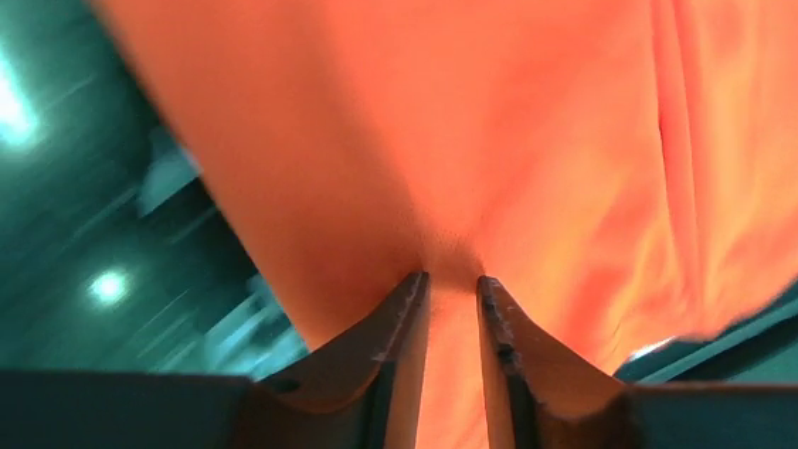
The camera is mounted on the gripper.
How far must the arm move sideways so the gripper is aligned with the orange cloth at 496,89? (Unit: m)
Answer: right by 0.011 metres
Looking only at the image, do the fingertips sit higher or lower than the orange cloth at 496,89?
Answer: lower
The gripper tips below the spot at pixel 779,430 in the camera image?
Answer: no
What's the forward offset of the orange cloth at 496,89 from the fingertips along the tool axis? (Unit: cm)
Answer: 2.5 centimetres
